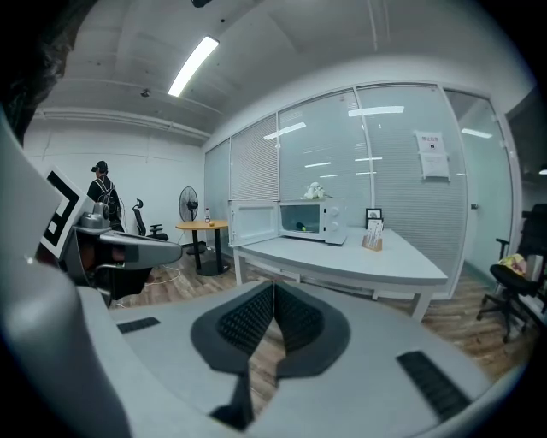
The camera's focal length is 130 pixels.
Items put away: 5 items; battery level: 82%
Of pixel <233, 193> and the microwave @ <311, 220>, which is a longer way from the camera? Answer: Pixel <233, 193>.
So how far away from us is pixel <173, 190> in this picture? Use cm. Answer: 242 cm.
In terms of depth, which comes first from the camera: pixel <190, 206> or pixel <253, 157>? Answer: Pixel <253, 157>.
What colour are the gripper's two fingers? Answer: The gripper's fingers are black.
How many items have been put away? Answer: 5 items have been put away.
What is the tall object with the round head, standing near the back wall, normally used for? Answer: It is a fan, used to move air and cool people down.
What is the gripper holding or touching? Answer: Nothing.
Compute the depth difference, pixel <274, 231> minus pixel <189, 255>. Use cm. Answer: -147 cm.
